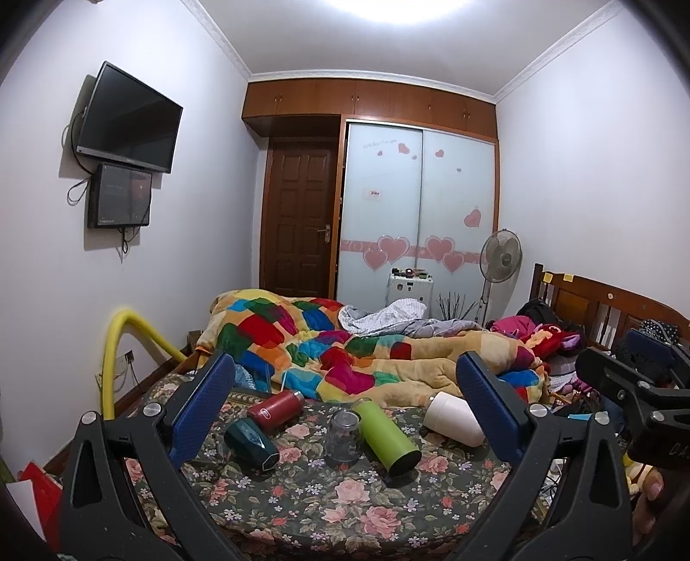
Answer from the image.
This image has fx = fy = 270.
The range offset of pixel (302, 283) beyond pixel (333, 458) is 266.6 centimetres.
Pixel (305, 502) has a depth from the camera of 30.3 centimetres.
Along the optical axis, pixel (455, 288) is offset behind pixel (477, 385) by 227.6 centimetres.
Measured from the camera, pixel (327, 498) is 31.5 centimetres away.
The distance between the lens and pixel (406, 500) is 30.7 centimetres.
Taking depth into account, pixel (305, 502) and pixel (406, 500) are 16.2 centimetres apart.
